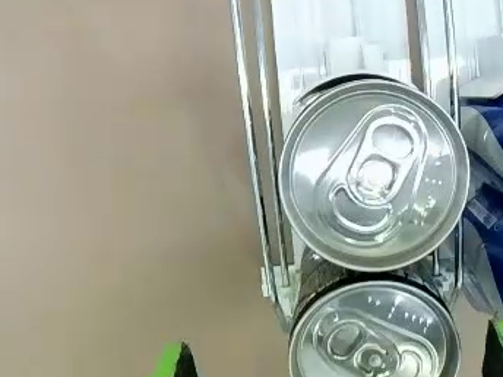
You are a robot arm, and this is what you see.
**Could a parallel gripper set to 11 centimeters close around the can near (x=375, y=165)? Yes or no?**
Yes.

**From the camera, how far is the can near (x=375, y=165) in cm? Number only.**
13.9

